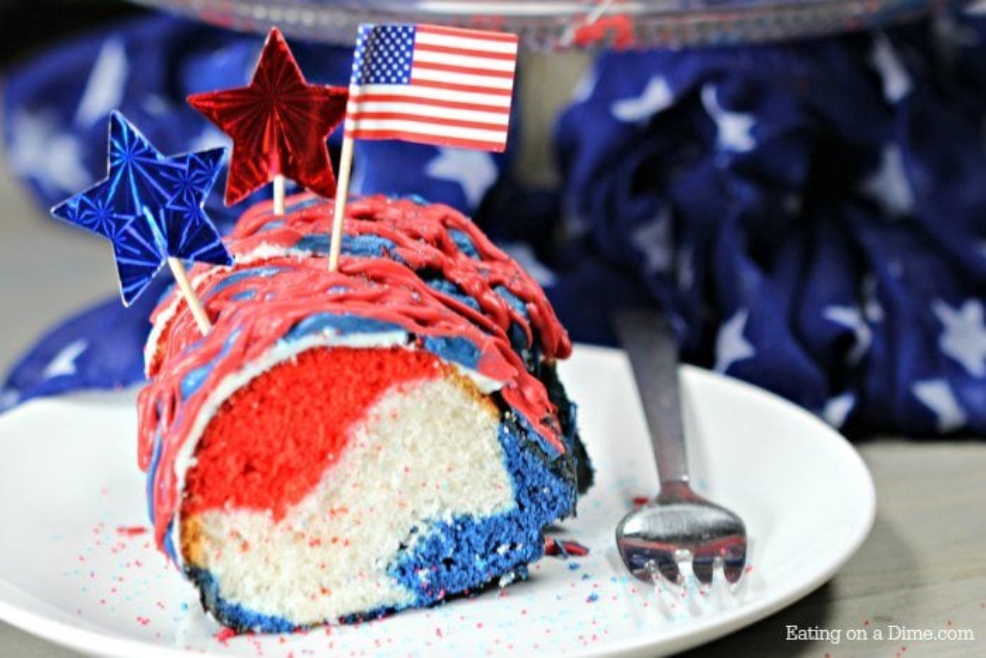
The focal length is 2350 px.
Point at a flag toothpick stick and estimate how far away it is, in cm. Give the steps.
Pixel: (424, 95)
Edges: (340, 159), (514, 35)
Span in pixels = sqrt((514 - 340)^2 + (159 - 35)^2) = 214 px
Actual span: about 4.4 cm
Depth = focal length * actual span / span in pixels = 2350 * 4.4 / 214 = 48.3 cm
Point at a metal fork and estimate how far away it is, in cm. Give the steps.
Pixel: (675, 500)
Edges: (638, 309), (703, 582)
Span in pixels = sqrt((703 - 638)^2 + (582 - 309)^2) = 281 px
Actual span: about 6.1 cm
Depth = focal length * actual span / span in pixels = 2350 * 6.1 / 281 = 51.0 cm
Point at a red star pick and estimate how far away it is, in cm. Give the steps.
Pixel: (276, 124)
Edges: (271, 30), (282, 175)
Span in pixels = sqrt((282 - 271)^2 + (175 - 30)^2) = 145 px
Actual span: about 3.1 cm
Depth = focal length * actual span / span in pixels = 2350 * 3.1 / 145 = 50.2 cm
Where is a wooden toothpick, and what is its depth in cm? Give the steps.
Pixel: (340, 203)
Edges: (333, 271), (348, 135)
Span in pixels = sqrt((348 - 333)^2 + (271 - 135)^2) = 137 px
Actual span: about 2.8 cm
Depth = focal length * actual span / span in pixels = 2350 * 2.8 / 137 = 48.0 cm
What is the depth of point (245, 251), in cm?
50.3
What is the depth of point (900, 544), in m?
0.537
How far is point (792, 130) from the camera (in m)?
0.632
